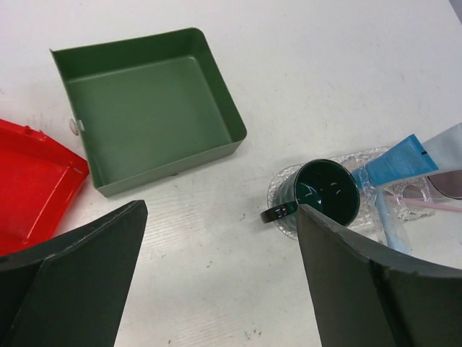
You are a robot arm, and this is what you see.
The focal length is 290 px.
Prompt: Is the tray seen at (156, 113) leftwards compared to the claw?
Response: yes

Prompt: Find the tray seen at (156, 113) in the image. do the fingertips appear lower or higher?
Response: lower

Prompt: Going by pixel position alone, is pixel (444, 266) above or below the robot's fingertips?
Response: below

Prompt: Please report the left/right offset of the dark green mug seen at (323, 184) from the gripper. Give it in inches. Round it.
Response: right 5 in

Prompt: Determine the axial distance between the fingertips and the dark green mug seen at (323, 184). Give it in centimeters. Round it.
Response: about 16 cm

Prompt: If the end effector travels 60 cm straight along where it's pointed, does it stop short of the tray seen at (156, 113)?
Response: no

